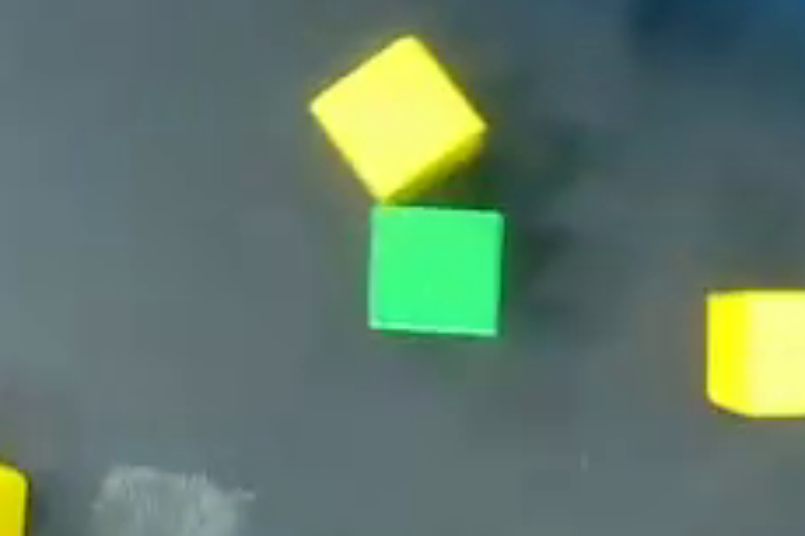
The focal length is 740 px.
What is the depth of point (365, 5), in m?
0.196
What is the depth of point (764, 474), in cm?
19.9
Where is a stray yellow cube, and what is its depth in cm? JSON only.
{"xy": [782, 348], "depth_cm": 16.9}
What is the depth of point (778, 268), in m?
0.198
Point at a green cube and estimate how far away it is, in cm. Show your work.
Position in the image: (432, 260)
Opposite edges: (369, 267), (498, 274)
Size in the image = √((498 - 369)² + (274 - 267)²) = 129 px
Real size ≈ 3.0 cm
Distance from the camera = focal length × real size / size in the image = 740 × 3.0 / 129 = 17.2 cm
